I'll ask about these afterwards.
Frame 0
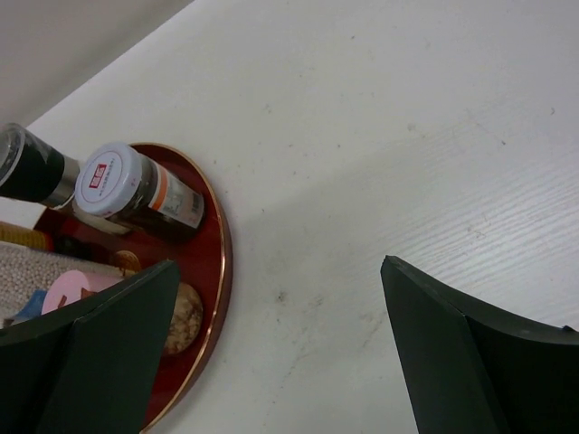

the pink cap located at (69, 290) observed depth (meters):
0.232
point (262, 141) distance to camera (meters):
0.347
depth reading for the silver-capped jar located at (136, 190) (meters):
0.270
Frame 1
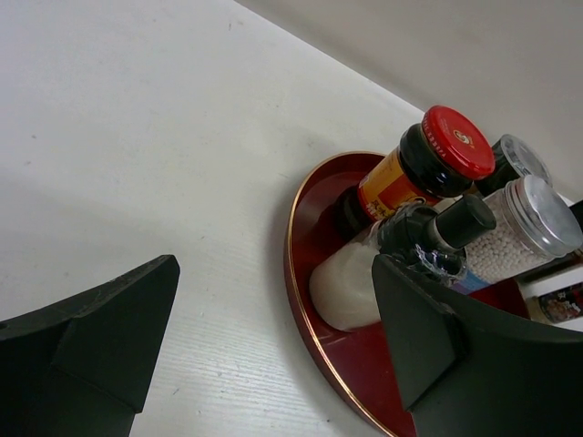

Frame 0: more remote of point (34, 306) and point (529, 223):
point (34, 306)
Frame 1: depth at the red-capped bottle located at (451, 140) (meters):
0.249
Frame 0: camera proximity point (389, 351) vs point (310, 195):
point (389, 351)
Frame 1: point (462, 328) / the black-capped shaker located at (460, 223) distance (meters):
0.142
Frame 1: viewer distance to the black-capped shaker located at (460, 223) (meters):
0.200
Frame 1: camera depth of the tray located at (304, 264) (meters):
0.307
